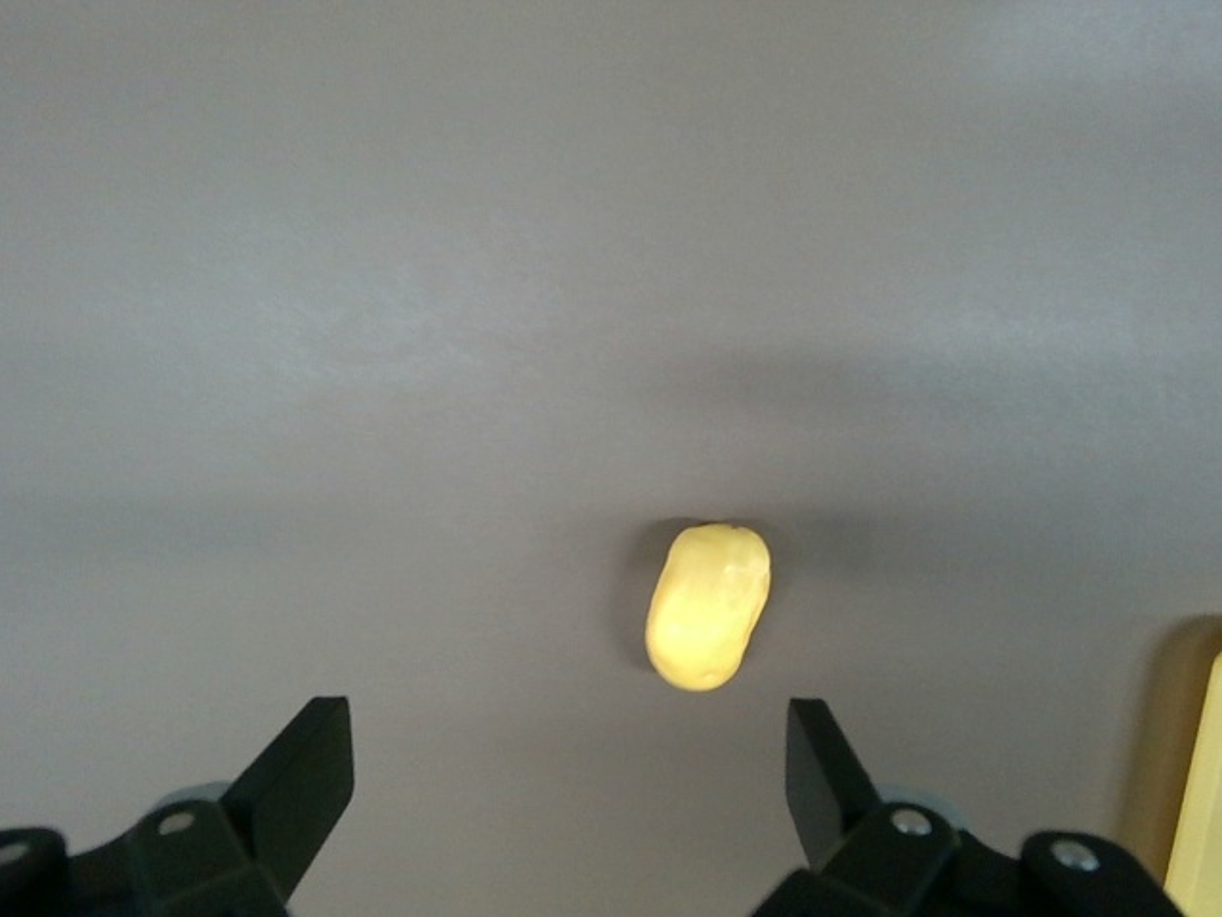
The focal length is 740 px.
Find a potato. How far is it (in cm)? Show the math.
Position in the image: (709, 608)
Edge pixels: (678, 688), (735, 526)
Size in the image = √((735 - 678)² + (688 - 526)²) = 172 px
Actual size ≈ 9.1 cm
Depth = focal length × actual size / size in the image = 740 × 9.1 / 172 = 39.2 cm
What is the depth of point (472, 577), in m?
0.418
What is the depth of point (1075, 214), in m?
0.387
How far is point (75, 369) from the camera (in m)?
0.404
